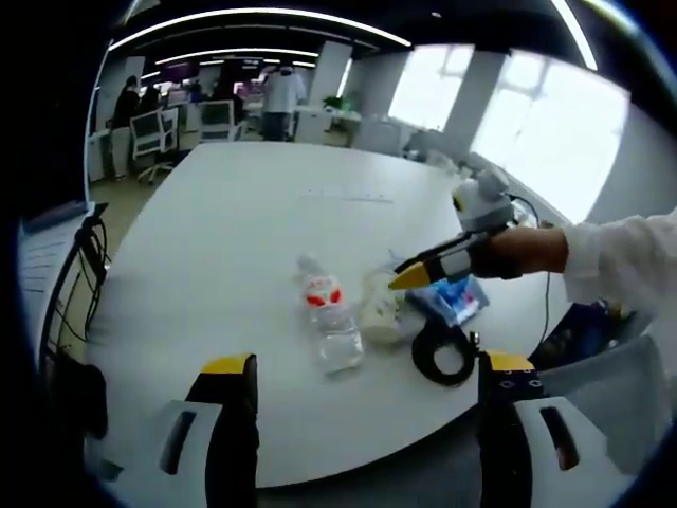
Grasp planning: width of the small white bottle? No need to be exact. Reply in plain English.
About 5 cm.
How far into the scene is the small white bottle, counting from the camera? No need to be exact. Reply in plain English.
That's 26 cm.
